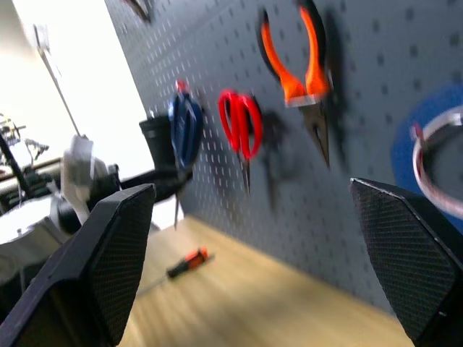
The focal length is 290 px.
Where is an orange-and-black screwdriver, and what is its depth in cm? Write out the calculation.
Location: (186, 262)
Opposite edges: (168, 276), (207, 251)
Size in pixels = sqrt((207 - 168)**2 + (276 - 251)**2) = 46 px
True size ~ 8.9 cm
Depth = focal length * true size / size in pixels = 290 * 8.9 / 46 = 56.1 cm
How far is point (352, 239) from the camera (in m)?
0.327
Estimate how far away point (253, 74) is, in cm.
34.5
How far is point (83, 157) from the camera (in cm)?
29.1
